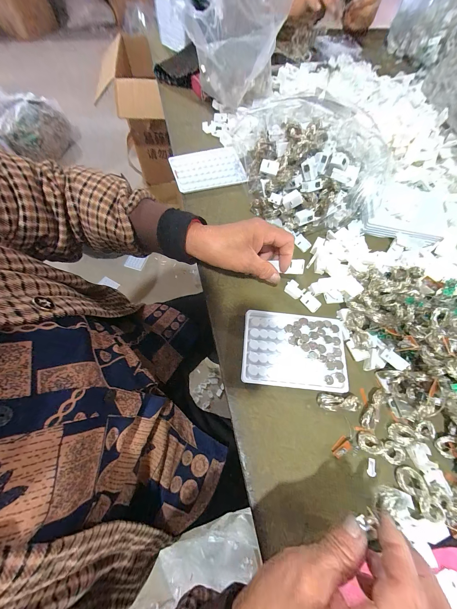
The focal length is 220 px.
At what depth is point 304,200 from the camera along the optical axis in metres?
0.340

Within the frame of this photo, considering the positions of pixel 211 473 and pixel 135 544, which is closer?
pixel 135 544

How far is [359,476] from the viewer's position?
0.249m

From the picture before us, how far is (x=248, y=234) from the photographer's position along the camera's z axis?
0.267 meters

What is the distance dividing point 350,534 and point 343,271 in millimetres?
287

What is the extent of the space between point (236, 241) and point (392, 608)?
0.299m

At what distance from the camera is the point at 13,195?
0.232 metres

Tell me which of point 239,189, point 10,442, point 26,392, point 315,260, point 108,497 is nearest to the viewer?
point 10,442

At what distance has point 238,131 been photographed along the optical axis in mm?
471

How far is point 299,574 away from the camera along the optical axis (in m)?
0.151

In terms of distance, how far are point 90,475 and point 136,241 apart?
25.6cm

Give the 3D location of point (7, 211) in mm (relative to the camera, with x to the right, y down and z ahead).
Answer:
(-224, -94, 227)

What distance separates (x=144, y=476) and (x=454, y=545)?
0.353 m

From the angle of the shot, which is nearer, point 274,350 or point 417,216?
point 274,350

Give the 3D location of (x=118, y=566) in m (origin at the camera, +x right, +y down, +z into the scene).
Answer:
(-0.126, 0.300, 0.256)

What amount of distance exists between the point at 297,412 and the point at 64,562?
24.0cm

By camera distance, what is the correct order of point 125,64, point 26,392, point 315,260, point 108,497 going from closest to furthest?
point 26,392
point 108,497
point 315,260
point 125,64

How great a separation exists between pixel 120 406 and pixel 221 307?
16.9cm

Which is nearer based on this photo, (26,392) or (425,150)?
(26,392)

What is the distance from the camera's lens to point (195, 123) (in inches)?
18.18

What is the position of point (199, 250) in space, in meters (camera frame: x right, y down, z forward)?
(-0.036, -0.067, 0.277)

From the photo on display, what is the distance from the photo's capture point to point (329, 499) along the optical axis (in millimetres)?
236

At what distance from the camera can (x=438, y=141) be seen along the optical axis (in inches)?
17.18
